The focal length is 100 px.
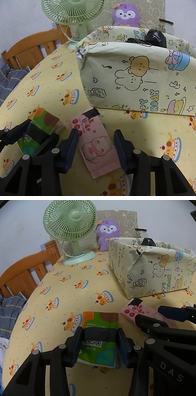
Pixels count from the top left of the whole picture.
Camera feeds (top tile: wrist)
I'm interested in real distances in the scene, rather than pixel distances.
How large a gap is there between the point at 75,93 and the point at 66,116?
0.173 ft

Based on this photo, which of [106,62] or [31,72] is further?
[31,72]

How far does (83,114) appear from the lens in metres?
0.146

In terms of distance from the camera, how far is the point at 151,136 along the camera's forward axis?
114 millimetres

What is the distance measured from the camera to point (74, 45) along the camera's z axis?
36.9 centimetres

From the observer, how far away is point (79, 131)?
12.6cm

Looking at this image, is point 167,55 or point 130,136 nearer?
point 167,55

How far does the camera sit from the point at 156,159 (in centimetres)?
6.4

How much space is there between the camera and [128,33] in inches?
6.95

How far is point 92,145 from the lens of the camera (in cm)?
11.1

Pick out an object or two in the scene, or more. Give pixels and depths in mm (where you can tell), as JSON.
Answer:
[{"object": "glass jar", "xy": [166, 26]}, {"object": "black bag", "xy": [154, 36], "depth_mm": 143}, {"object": "pink wet-wipe pack", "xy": [95, 141], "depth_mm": 113}, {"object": "paper-wrapped open box", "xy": [146, 82], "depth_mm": 96}]

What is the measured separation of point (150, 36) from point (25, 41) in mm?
881

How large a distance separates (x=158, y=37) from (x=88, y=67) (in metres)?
0.157

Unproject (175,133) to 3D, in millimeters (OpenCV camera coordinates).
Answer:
(115, 48, 109)

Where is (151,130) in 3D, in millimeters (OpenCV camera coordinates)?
(74, 43, 119)

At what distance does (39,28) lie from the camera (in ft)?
1.668

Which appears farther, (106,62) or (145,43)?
(145,43)

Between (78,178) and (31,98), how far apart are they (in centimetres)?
19.3
